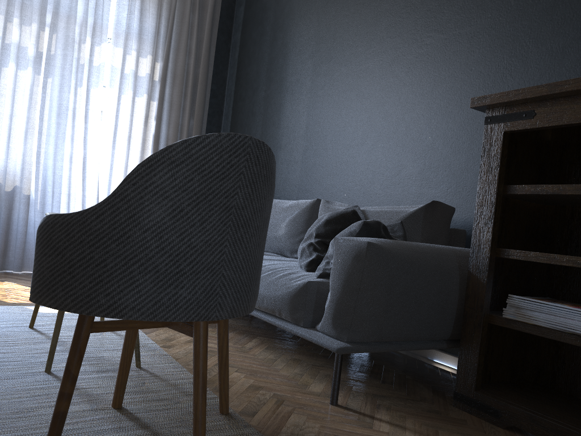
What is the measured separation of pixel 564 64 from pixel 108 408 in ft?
7.12

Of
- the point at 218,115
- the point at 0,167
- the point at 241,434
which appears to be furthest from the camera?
the point at 218,115

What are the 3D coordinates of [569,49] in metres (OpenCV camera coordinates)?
(1.16, -0.73, 2.09)

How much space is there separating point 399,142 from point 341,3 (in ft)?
4.17

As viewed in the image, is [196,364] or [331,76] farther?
[331,76]

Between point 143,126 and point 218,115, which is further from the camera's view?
point 218,115

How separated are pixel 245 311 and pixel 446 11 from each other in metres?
2.15

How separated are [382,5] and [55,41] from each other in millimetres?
2638

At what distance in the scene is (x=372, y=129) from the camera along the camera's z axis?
311 centimetres

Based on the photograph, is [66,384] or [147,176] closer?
[147,176]

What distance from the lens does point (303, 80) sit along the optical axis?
12.6 feet

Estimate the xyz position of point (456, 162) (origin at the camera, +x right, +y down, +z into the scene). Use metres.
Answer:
(0.84, -0.32, 2.53)

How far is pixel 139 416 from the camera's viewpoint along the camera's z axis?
1474 millimetres

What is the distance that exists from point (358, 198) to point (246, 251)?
1957 millimetres

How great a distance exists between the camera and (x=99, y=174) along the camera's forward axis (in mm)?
4314

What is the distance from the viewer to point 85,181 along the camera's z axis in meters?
4.20

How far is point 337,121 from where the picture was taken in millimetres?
3424

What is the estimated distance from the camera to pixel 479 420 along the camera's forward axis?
178cm

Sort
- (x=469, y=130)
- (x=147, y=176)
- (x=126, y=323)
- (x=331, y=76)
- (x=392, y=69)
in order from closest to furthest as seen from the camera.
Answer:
(x=147, y=176) → (x=126, y=323) → (x=469, y=130) → (x=392, y=69) → (x=331, y=76)

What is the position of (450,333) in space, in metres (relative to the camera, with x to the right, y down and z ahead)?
(0.63, 0.42, 1.97)

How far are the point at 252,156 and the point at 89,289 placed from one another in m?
0.48

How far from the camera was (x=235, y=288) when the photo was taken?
1278 millimetres

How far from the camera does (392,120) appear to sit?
117 inches
